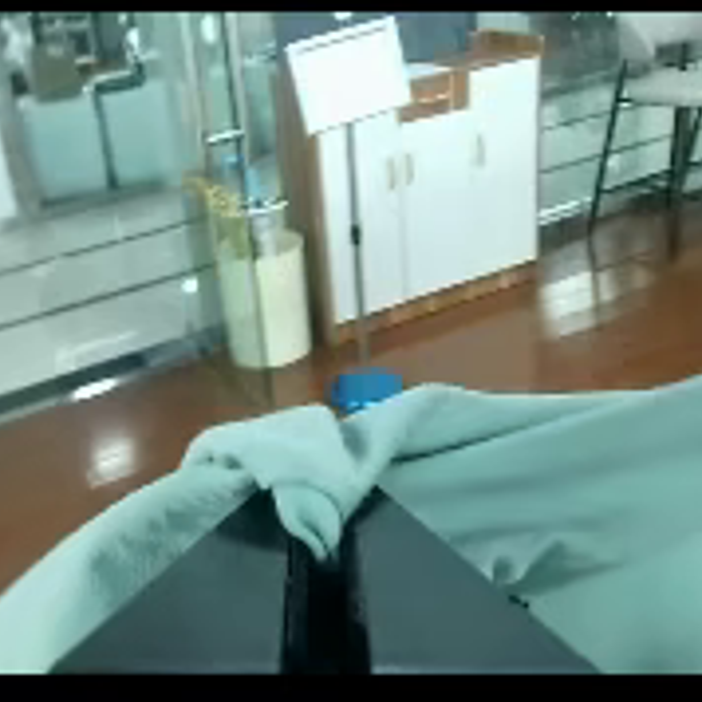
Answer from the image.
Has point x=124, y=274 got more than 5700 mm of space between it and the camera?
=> no
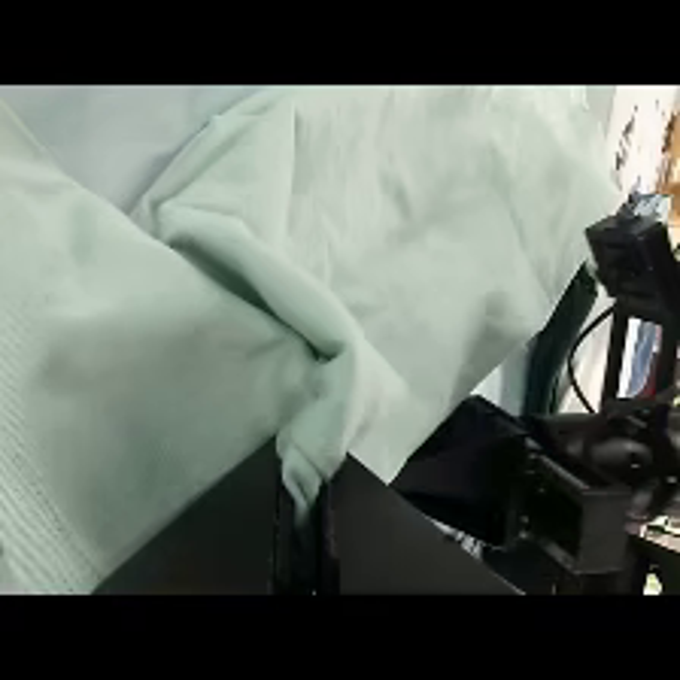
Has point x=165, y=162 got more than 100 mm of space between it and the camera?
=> yes
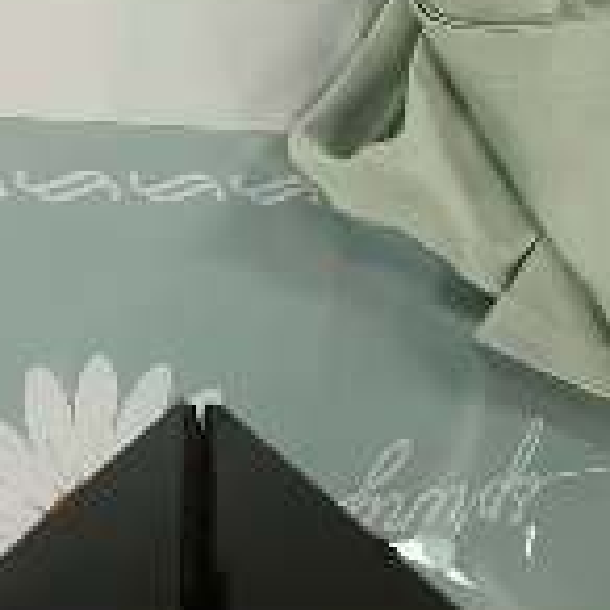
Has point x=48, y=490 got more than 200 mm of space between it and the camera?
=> yes
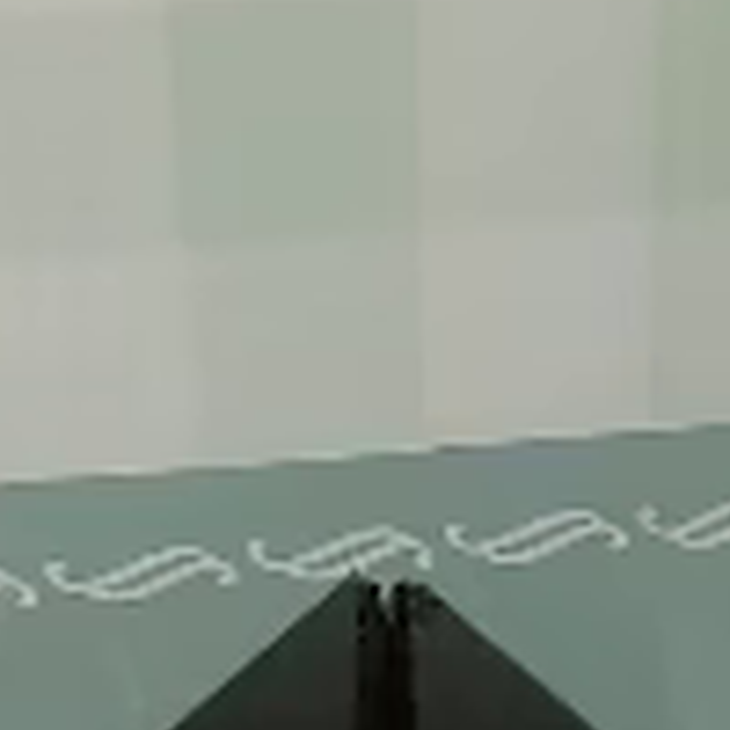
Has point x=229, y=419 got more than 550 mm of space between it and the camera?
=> no
